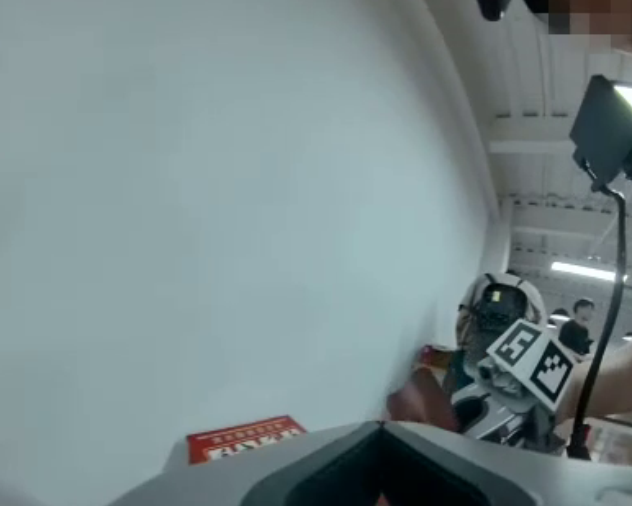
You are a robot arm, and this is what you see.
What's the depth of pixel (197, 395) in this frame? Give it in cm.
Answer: 56.9 centimetres
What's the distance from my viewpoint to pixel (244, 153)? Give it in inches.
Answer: 26.7 inches
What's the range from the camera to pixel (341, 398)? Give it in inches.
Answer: 36.4 inches
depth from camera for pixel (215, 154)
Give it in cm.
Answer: 62.8 centimetres
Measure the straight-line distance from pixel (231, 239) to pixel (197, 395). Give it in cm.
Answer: 40.2 centimetres
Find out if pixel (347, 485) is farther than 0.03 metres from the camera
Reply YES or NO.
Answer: YES
